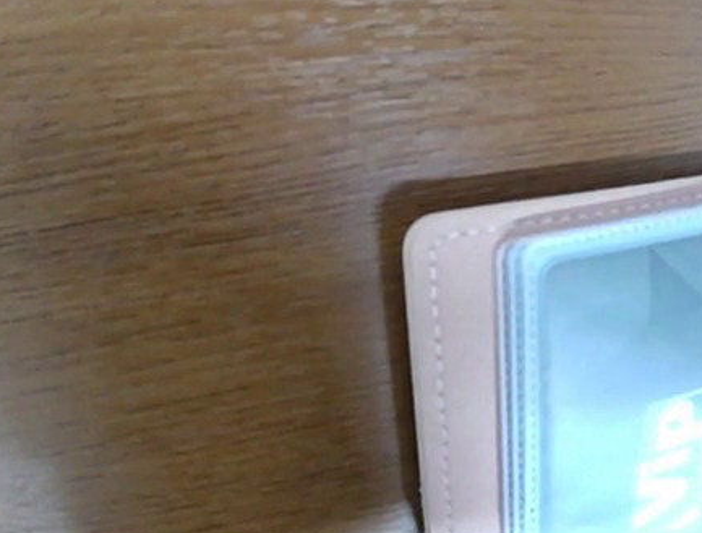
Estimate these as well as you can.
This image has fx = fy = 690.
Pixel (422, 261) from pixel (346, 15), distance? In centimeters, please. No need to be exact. 4
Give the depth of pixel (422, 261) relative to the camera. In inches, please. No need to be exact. 4
